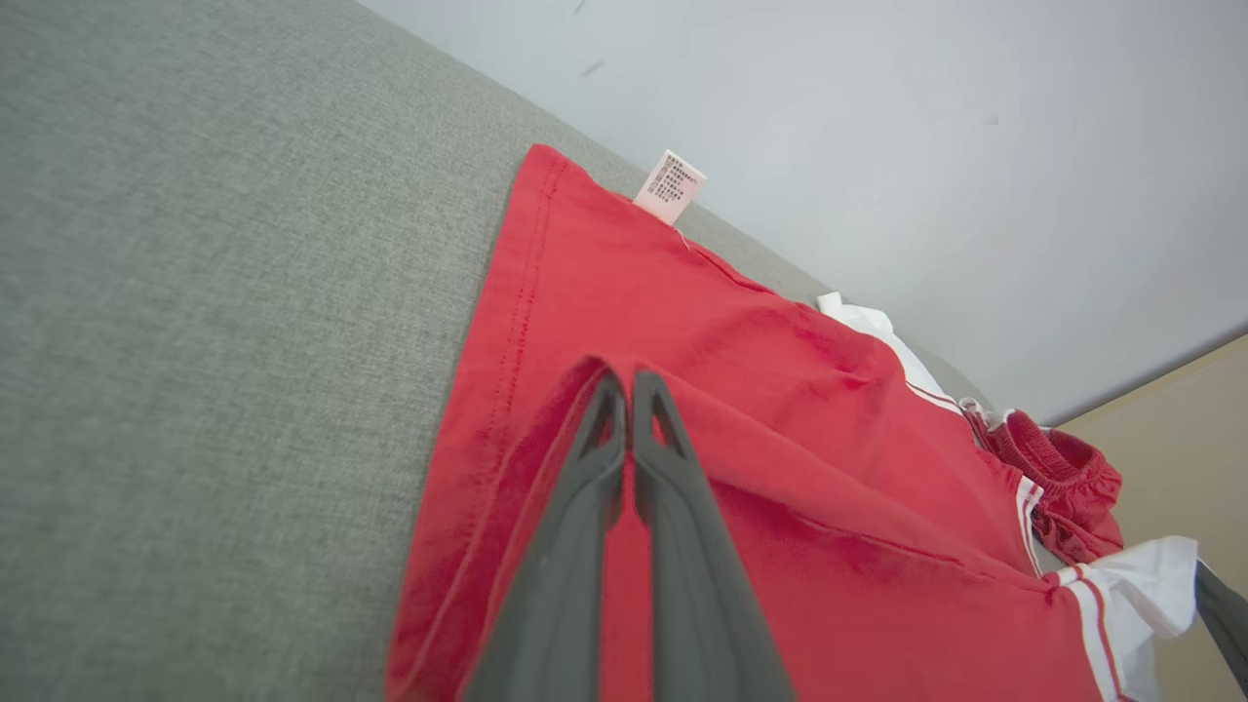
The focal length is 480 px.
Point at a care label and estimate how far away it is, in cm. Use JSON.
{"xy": [674, 183], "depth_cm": 22.9}
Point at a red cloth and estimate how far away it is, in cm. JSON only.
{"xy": [955, 603], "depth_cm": 21.2}
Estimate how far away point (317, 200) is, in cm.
14.0
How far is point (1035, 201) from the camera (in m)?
0.533
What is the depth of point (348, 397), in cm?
11.5
